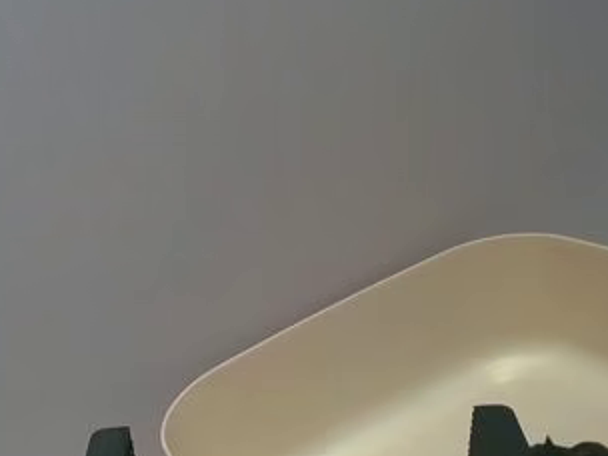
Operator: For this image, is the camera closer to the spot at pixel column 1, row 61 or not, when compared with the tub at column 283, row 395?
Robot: Yes.
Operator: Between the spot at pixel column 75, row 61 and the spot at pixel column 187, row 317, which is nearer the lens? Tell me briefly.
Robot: That would be the spot at pixel column 75, row 61.
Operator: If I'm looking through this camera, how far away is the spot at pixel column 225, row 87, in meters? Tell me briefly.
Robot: Close to 0.376 metres.
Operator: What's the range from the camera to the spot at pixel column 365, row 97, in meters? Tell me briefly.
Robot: It's roughly 0.419 metres from the lens.
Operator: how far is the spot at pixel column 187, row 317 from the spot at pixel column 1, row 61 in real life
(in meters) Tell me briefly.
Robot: About 0.147 metres apart.
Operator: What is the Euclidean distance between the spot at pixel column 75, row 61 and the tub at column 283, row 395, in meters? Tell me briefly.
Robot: Close to 0.191 metres.
